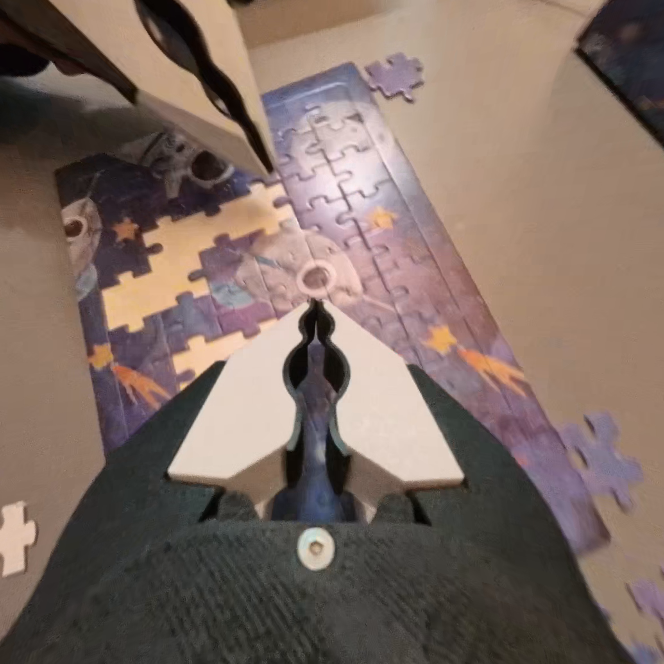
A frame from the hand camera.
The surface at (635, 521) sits 15.2 cm from the camera.
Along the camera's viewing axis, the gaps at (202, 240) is 19.4 cm out.
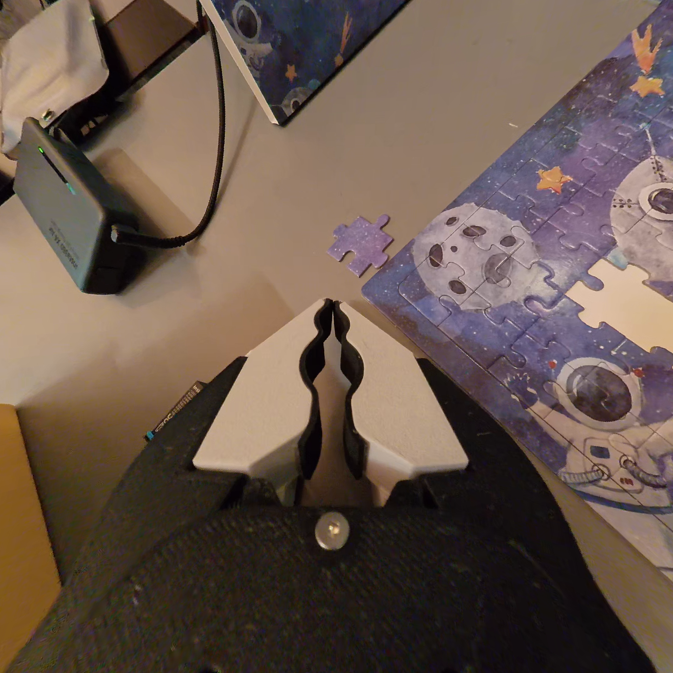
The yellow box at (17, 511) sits 15.5 cm from the camera.
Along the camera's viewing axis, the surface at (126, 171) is 22.4 cm out.
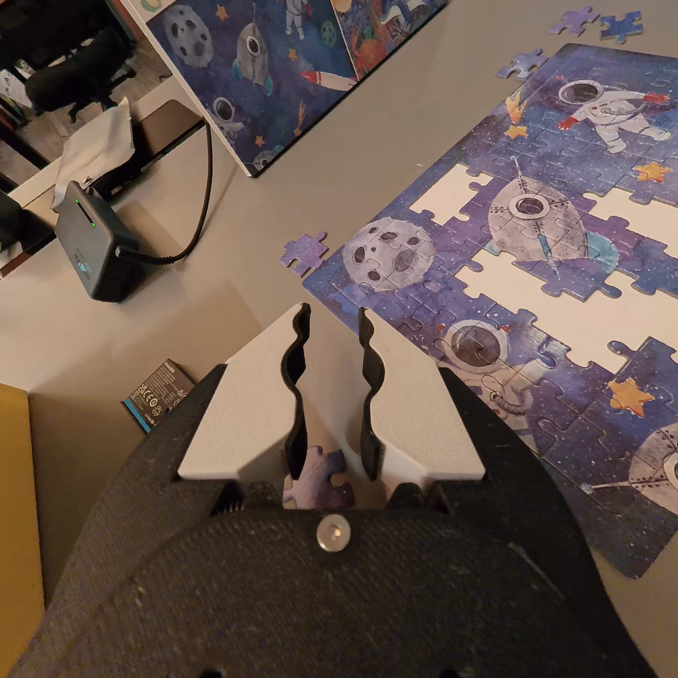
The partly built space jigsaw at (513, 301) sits 16.1 cm from the camera.
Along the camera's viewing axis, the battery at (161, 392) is 18.1 cm out.
